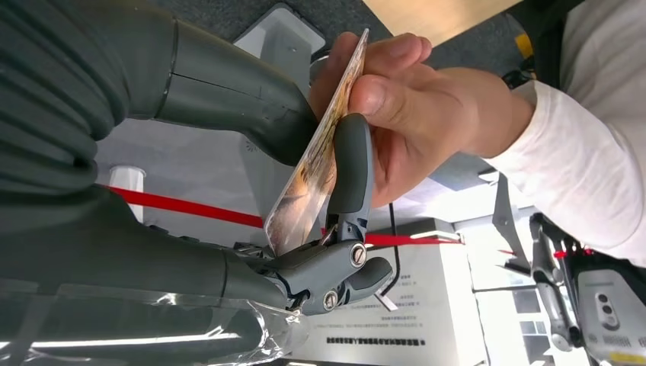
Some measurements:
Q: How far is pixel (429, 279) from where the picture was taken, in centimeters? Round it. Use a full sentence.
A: The distance from the camera to pixel (429, 279) is 521 centimeters.
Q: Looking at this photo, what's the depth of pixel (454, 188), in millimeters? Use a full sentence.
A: Measured from the camera, pixel (454, 188) is 3864 millimeters away.
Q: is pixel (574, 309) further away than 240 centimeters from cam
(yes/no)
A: no
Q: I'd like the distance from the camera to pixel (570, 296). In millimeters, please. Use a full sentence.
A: Pixel (570, 296) is at a depth of 1443 millimeters.
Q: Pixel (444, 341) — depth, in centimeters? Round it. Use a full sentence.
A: The distance from the camera to pixel (444, 341) is 486 centimeters.
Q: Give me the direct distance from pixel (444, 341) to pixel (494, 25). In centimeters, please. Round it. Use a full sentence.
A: The vector from pixel (444, 341) to pixel (494, 25) has a length of 473 centimeters.
